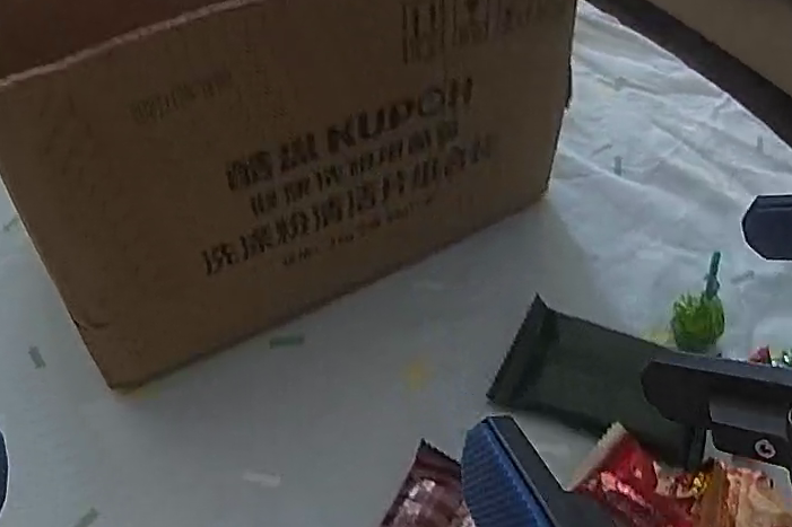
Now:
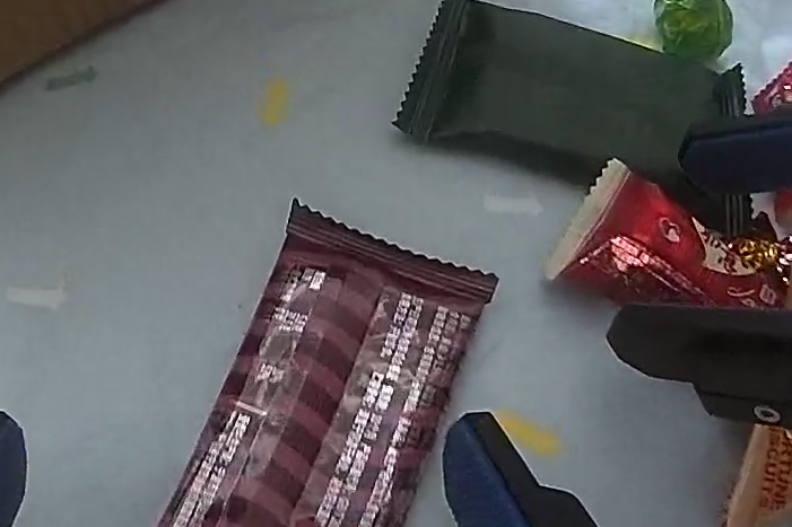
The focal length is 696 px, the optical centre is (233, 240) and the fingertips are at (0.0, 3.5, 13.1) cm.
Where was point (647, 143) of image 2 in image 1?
[641, 411]
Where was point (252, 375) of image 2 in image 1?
out of view
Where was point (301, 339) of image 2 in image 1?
[417, 517]
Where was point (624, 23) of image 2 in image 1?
[650, 322]
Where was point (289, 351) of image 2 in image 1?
[409, 523]
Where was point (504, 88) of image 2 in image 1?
[557, 377]
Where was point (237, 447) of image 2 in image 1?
out of view
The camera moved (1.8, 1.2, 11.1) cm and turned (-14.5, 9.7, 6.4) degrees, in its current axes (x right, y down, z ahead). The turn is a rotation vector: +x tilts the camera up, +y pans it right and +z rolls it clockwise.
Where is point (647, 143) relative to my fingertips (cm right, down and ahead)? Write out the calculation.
Match in image 1: (641, 411)
Lens distortion: too large to triangulate
Estimated depth ≈ 14.5 cm
Right of the camera ≈ 10.0 cm
Down from the camera ≈ -2.3 cm
Offset = (right, down, depth) - fingertips = (10.0, -2.3, 14.5) - (0.0, 3.5, 13.1) = (10.0, -5.8, 1.4) cm
If I closed now, would that point be between the fingertips? no
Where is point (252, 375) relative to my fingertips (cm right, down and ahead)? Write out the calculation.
Match in image 1: out of view, so can't triangulate
Estimated depth ≈ 13.2 cm
Right of the camera = (x - centre x) · depth / focal length = (252 - 233) · 13.2 / 696 = 0.4 cm
Down from the camera = (y - centre y) · depth / focal length = (375 - 240) · 13.2 / 696 = 2.6 cm
Offset = (right, down, depth) - fingertips = (0.4, 2.6, 13.2) - (0.0, 3.5, 13.1) = (0.4, -0.9, 0.1) cm
If I closed now, would that point be between the fingertips? yes
